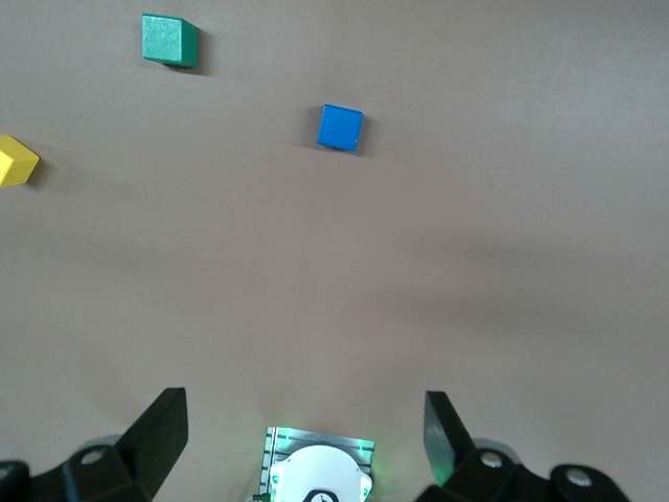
Input: What's the depth of the surface at (308, 128) in this frame?
Output: 55.5 cm
Input: camera to the green cube at pixel (169, 40) distance pls
Output: 47.7 cm
Input: Depth to the blue block at pixel (342, 128), please.
Output: 50.8 cm
Input: Estimate the distance between the camera and the yellow cube at pixel (16, 159).
Output: 53.5 cm
